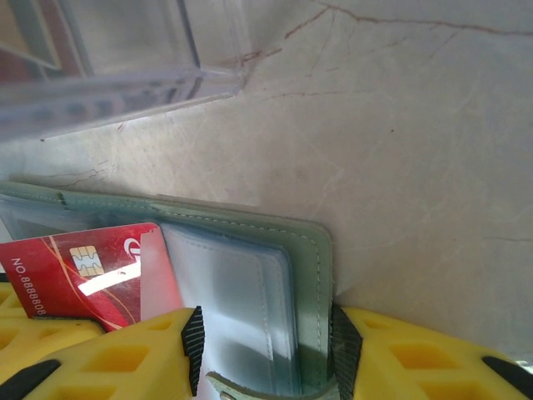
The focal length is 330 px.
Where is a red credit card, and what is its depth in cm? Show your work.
Position in the image: (77, 274)
Edges: (16, 292), (170, 269)
Span in pixels = √((170 - 16)² + (292 - 269)²) = 156 px
Real span ≈ 5.4 cm
Distance = focal length · real span / span in pixels = 330 · 5.4 / 156 = 11.4 cm
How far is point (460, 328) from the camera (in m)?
0.076
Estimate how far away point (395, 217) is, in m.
0.072
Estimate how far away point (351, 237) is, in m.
0.079
